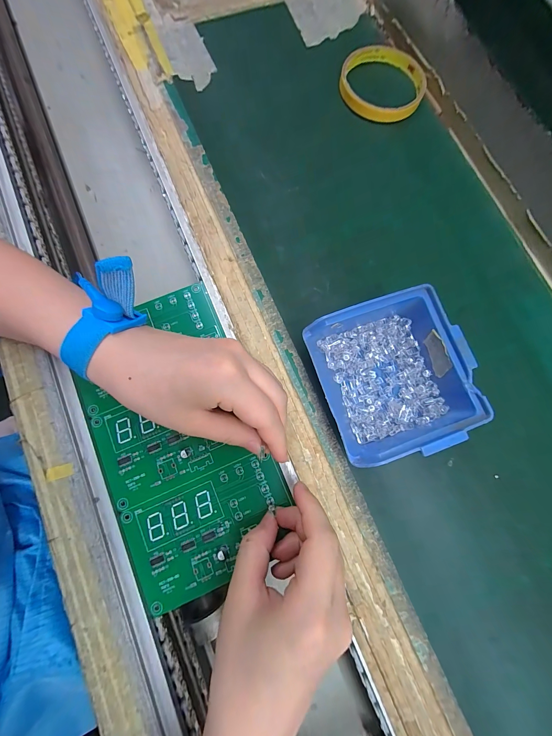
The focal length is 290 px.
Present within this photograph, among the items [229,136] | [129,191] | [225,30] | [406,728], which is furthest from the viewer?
[129,191]

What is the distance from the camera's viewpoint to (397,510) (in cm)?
22.0

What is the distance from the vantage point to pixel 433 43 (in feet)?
0.885

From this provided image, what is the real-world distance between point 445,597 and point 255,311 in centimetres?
25.4

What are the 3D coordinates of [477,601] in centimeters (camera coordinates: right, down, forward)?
(14.4, 16.7, 20.9)

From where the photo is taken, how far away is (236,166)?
27.0 centimetres

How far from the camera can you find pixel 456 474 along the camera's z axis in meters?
0.227

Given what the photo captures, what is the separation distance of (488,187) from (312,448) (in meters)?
0.293

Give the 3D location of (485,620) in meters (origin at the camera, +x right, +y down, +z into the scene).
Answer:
(0.148, 0.179, 0.207)

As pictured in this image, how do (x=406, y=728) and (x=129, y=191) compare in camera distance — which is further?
(x=129, y=191)

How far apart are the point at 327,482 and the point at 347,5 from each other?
486mm

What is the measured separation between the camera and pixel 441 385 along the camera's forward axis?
0.724 feet

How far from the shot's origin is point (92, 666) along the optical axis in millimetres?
194

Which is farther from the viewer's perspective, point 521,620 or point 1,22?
point 1,22

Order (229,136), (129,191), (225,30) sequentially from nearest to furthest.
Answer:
(229,136) → (225,30) → (129,191)

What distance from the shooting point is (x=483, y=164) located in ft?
0.896

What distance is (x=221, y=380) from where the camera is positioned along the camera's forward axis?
0.159 metres

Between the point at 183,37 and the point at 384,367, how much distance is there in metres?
0.389

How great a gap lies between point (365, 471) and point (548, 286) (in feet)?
0.765

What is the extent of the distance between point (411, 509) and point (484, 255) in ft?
0.742

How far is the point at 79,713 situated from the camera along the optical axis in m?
0.324

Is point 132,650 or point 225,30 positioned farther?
point 225,30

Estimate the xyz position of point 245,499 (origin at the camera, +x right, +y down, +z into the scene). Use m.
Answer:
(-0.023, 0.101, 0.227)
